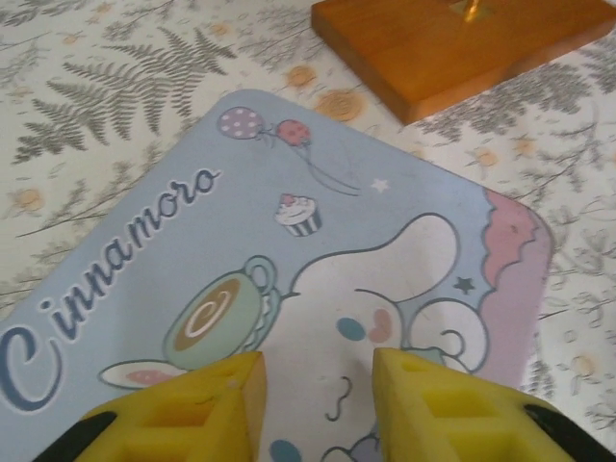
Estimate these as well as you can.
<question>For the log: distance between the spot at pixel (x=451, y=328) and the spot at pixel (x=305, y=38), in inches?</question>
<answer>10.1</answer>
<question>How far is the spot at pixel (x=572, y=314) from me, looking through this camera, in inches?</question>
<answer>7.3</answer>
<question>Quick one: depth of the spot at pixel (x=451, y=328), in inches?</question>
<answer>4.0</answer>
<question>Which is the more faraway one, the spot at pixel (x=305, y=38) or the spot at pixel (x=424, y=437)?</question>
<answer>spot at pixel (x=305, y=38)</answer>
